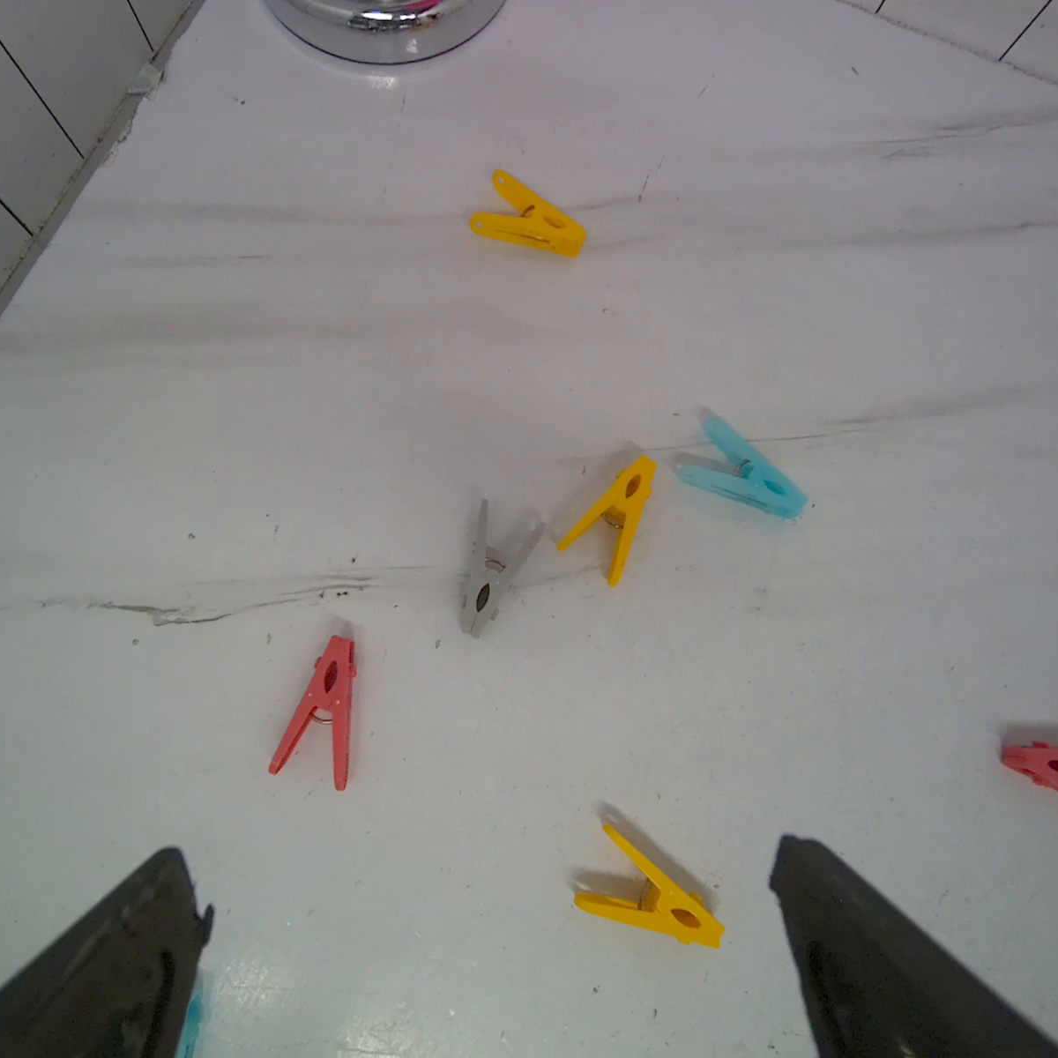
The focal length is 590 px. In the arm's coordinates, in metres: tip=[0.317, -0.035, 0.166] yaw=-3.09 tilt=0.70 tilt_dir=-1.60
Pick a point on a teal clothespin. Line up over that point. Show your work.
Teal clothespin: pixel (756, 487)
Going straight down, the gripper lands at: (441, 751)
Gap right in the picture: about 0.140 m
Gap up in the picture: about 0.105 m
Picture right, in the arm's axes = (cos(yaw), sin(yaw)) = (cos(-3.09), sin(-3.09)) = (-0.999, -0.052)
Picture up, in the arm's axes = (-sin(yaw), cos(yaw)) = (0.052, -0.999)
Move = gap right * picture right + gap up * picture up = 0.140 * (-0.999, -0.052) + 0.105 * (0.052, -0.999) = (-0.134, -0.112) m
Goal = tip + move = (0.317, -0.035) + (-0.134, -0.112) = (0.183, -0.147) m
Distance to move = sqrt((-0.134)^2 + (-0.112)^2) = 0.175 m
Lined up before moving (within 0.02 m)? 0.175 >= 0.02, so no
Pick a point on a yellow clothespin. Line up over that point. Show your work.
Yellow clothespin: pixel (540, 229)
Going straight down, the gripper lands at: (441, 751)
Gap right in the picture: about 0.047 m
Gap up in the picture: about 0.226 m
Picture right, in the arm's axes = (cos(yaw), sin(yaw)) = (cos(-3.09), sin(-3.09)) = (-0.999, -0.052)
Picture up, in the arm's axes = (-sin(yaw), cos(yaw)) = (0.052, -0.999)
Move = gap right * picture right + gap up * picture up = 0.047 * (-0.999, -0.052) + 0.226 * (0.052, -0.999) = (-0.035, -0.228) m
Goal = tip + move = (0.317, -0.035) + (-0.035, -0.228) = (0.282, -0.263) m
Distance to move = sqrt((-0.035)^2 + (-0.228)^2) = 0.231 m
Lined up before moving (within 0.02 m)? 0.231 >= 0.02, so no
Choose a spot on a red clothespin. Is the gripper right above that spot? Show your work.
Red clothespin: pixel (1056, 765)
Going straight down, the gripper lands at: (441, 751)
Gap right in the picture: about 0.258 m
Gap up in the picture: about -0.007 m
Picture right, in the arm's axes = (cos(yaw), sin(yaw)) = (cos(-3.09), sin(-3.09)) = (-0.999, -0.052)
Picture up, in the arm's axes = (-sin(yaw), cos(yaw)) = (0.052, -0.999)
Move = gap right * picture right + gap up * picture up = 0.258 * (-0.999, -0.052) + (-0.007) * (0.052, -0.999) = (-0.258, -0.006) m
Goal = tip + move = (0.317, -0.035) + (-0.258, -0.006) = (0.059, -0.041) m
Distance to move = sqrt((-0.258)^2 + (-0.006)^2) = 0.258 m
Lined up (within 0.02 m)? 0.258 >= 0.02, so no
